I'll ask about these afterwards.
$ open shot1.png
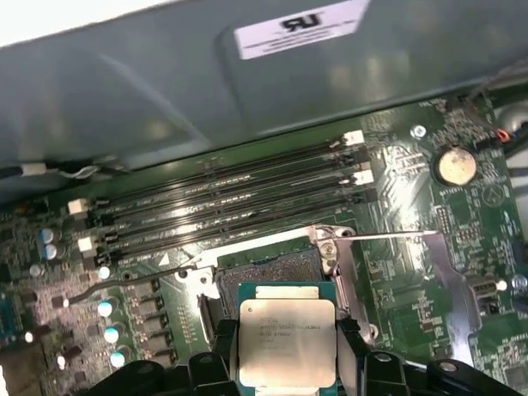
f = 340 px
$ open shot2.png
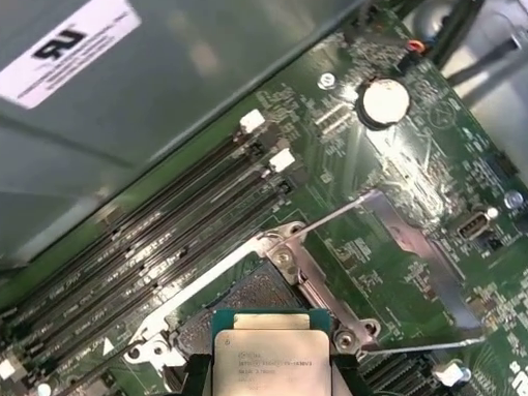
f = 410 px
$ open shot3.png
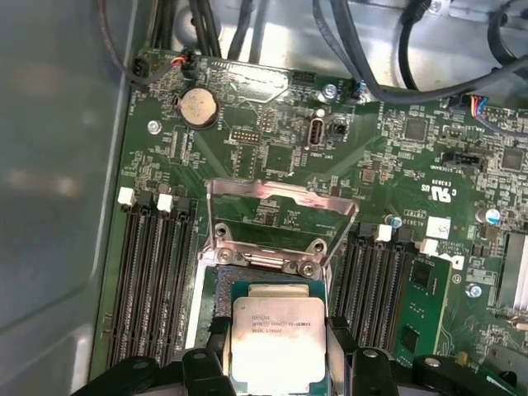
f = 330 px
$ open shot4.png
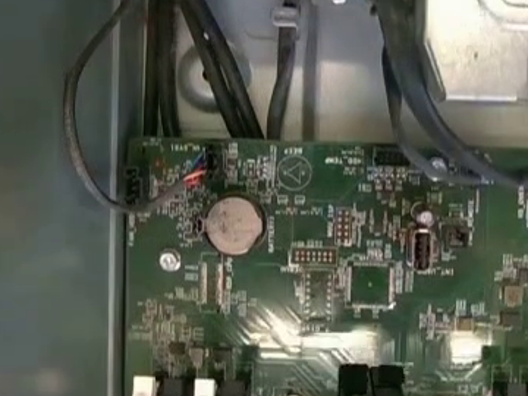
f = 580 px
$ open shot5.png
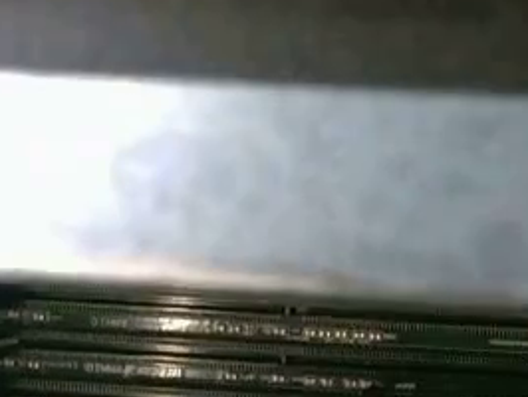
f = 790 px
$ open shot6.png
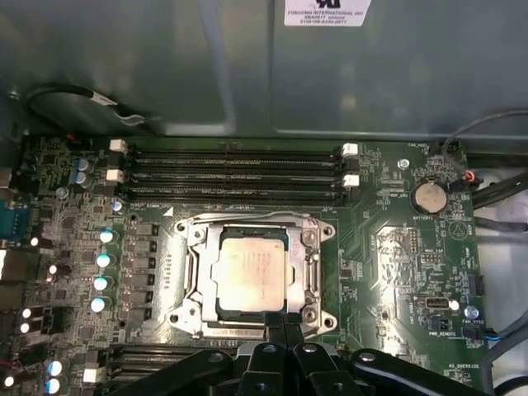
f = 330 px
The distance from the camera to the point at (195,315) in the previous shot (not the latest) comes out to 171 millimeters.
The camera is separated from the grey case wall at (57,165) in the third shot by 135 millimeters.
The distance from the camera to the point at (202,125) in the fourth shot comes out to 228 millimeters.
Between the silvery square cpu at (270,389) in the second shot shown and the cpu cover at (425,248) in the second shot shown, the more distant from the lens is the cpu cover.
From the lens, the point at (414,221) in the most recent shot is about 212 millimeters away.
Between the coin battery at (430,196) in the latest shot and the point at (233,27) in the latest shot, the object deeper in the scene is the coin battery at (430,196) in the latest shot.
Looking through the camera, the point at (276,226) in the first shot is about 189 millimeters away.
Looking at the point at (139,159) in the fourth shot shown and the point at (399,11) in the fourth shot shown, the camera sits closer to the point at (399,11) in the fourth shot shown.
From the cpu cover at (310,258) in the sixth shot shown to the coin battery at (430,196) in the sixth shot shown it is 87 millimeters.
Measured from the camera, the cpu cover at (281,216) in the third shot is 186 millimeters away.
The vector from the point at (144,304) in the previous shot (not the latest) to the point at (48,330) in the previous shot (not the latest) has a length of 23 millimeters.
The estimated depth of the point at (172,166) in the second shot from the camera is 187 millimeters.
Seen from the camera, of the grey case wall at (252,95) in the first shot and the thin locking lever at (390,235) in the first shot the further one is the thin locking lever.
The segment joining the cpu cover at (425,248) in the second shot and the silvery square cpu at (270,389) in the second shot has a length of 95 millimeters.
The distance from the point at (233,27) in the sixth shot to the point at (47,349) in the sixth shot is 208 millimeters.
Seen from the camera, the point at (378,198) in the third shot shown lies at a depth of 186 millimeters.
